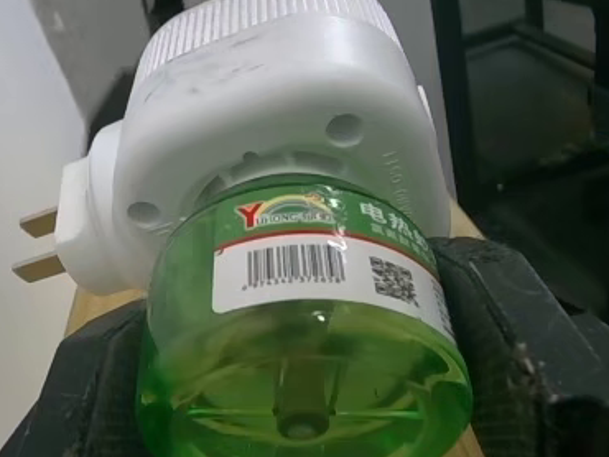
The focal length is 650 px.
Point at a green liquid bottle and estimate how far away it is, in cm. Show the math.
Position in the image: (305, 378)
Endpoints: (138, 385), (442, 298)
Size in pixels = sqrt((442 - 138)^2 + (385 - 298)^2) = 316 px
Physical size: about 3.9 cm
Depth = focal length * physical size / size in pixels = 650 * 3.9 / 316 = 8.0 cm
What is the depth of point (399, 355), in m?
0.074
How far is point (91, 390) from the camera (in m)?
0.075
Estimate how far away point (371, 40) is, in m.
0.096
